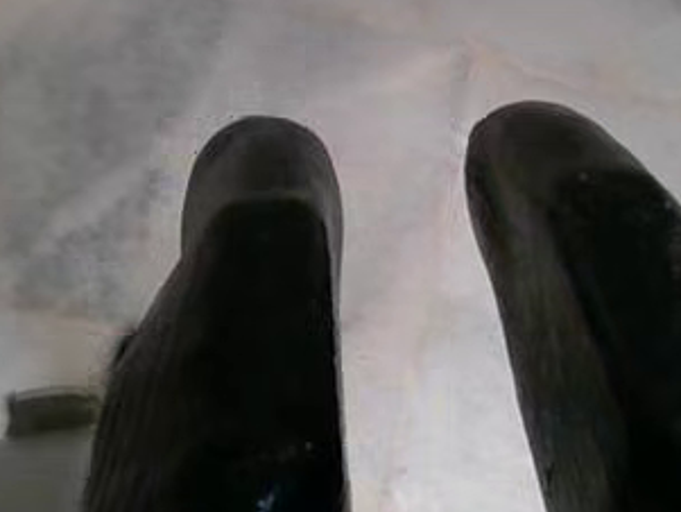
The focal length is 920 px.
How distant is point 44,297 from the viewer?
650 millimetres

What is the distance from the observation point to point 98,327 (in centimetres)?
65.3

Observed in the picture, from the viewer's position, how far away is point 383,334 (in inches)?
26.55

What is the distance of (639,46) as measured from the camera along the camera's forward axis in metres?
0.692

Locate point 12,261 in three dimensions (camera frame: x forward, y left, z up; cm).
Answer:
(64.7, 23.7, -0.4)

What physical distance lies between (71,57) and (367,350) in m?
0.304

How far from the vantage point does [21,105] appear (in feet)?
2.100

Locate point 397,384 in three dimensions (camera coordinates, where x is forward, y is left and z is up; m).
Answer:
(0.679, -0.041, -0.092)

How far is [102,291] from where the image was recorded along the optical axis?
654 mm

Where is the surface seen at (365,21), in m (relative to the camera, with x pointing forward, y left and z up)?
(0.664, -0.019, 0.175)

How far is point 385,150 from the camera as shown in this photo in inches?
26.25

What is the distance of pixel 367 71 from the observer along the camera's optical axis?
26.17 inches

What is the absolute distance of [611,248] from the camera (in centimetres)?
6.7

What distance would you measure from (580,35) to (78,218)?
403 mm

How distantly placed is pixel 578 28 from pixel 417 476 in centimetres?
35.8
